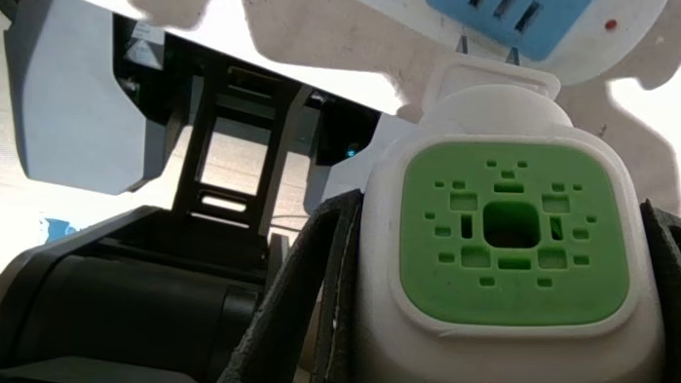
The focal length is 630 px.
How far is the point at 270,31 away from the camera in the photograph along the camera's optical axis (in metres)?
0.19

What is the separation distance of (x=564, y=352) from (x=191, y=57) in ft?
2.66

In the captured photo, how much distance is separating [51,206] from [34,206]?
1.43 inches

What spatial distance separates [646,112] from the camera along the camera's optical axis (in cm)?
18.9

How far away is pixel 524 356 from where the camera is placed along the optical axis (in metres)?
0.08

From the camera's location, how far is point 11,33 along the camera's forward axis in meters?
0.83

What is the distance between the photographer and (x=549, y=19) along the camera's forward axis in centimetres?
14.5

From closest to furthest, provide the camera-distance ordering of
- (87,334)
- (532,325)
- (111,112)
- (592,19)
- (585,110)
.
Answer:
(532,325) < (592,19) < (585,110) < (87,334) < (111,112)

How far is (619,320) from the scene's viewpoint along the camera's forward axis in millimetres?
82

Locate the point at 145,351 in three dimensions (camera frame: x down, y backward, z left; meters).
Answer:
(0.093, -0.379, 0.110)

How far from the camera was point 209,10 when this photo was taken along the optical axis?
7.52 inches

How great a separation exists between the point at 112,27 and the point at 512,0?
0.71m

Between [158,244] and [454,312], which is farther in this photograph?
[158,244]

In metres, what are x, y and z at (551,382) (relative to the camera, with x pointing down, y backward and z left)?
(0.026, -0.081, -0.029)

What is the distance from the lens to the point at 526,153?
97 mm

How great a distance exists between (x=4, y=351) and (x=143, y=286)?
83mm

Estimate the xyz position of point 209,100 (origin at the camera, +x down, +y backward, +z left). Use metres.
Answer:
(-0.107, -0.799, 0.150)

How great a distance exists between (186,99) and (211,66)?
0.10 meters

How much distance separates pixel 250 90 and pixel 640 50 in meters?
0.66

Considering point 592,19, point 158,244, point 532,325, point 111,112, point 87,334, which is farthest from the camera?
point 111,112

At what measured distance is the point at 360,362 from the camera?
0.299 feet
